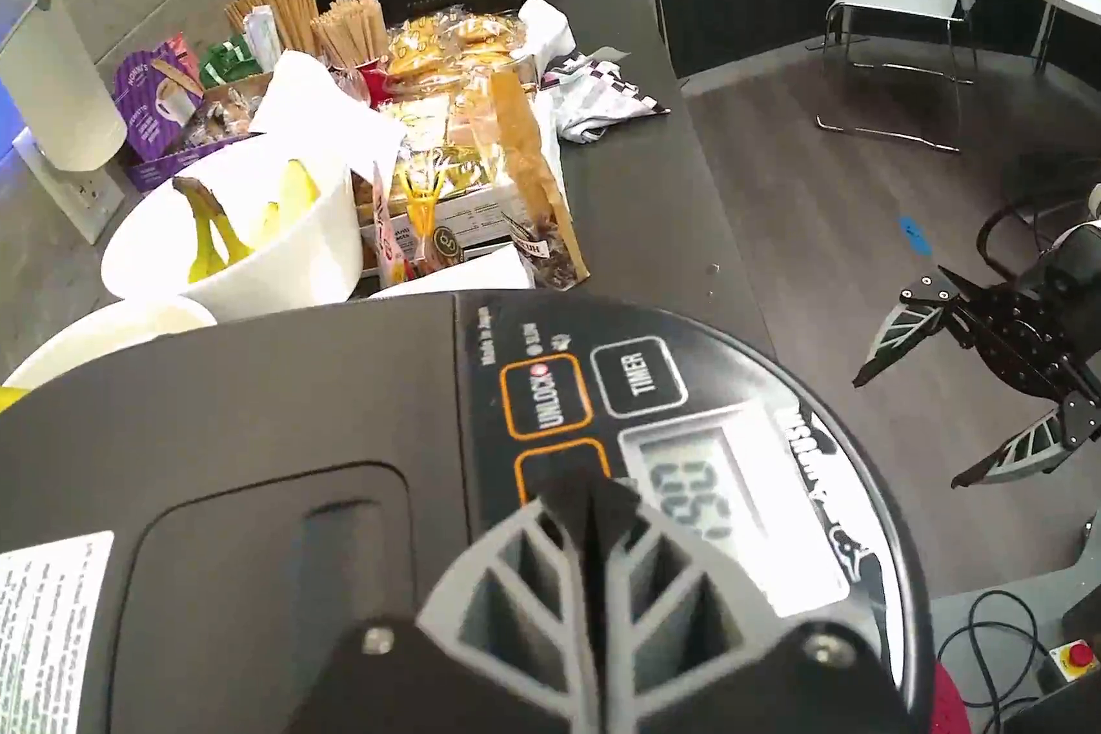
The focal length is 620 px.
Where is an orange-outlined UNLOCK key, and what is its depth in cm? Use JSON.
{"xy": [544, 392], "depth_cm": 14.1}
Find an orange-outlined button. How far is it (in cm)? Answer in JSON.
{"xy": [595, 445], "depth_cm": 13.0}
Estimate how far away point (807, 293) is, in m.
1.848
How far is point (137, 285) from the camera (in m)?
0.487
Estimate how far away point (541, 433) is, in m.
0.134
